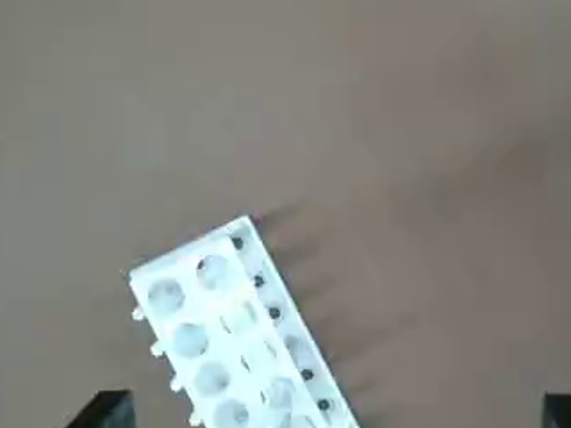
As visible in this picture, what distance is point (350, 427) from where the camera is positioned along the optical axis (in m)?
0.541

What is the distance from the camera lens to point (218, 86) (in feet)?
1.720

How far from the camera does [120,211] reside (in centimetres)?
54.5

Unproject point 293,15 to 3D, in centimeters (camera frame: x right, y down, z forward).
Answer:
(0.6, -14.8, 51.2)

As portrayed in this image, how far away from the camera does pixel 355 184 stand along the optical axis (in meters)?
0.526

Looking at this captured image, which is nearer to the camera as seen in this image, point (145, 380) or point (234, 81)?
point (234, 81)

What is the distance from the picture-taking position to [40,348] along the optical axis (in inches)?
22.29

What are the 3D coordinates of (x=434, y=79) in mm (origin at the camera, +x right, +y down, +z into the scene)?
(112, -102, 509)

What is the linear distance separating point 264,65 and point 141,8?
9.9 centimetres

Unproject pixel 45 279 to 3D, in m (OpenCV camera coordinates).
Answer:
(-0.180, 0.049, 0.557)

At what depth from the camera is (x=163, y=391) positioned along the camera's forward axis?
1.848 feet

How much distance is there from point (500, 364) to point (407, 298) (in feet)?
0.302

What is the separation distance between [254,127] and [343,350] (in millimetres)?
186

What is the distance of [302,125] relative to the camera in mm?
523

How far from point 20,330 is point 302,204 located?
23.7 centimetres

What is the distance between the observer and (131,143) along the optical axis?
1.759 ft

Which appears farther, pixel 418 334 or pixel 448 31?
pixel 418 334

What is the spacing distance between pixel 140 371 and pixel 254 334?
0.496ft

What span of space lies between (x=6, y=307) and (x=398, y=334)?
0.989ft

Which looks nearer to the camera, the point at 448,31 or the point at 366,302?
the point at 448,31

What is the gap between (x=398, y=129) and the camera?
517mm
